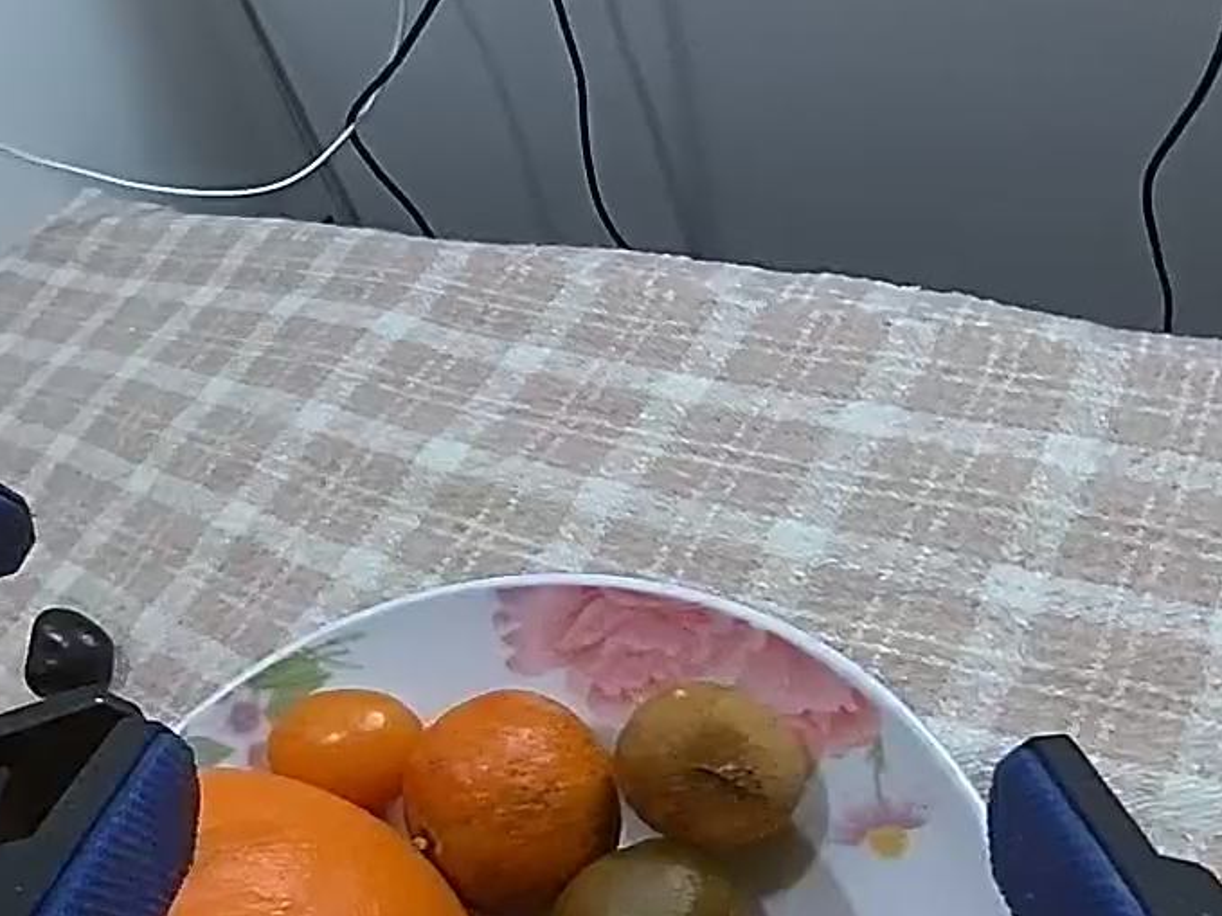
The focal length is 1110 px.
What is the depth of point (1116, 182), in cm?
38.1
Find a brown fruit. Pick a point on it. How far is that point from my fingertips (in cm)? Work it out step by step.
Where the fingertips would meet: pixel (594, 747), depth ~ 12.9 cm
Brown fruit: pixel (711, 763), depth ~ 15.9 cm
Ahead = object depth - fingertip depth = 15.9 - 12.9 = 3.0 cm
Right of the fingertips ~ 1.8 cm
Down from the fingertips ~ 1.1 cm
Straight-line distance = sqrt(ahead**2 + right**2 + down**2) = sqrt(3.0**2 + 1.8**2 + 1.1**2) = 3.7 cm
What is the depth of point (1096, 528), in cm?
21.5
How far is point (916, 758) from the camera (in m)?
0.16
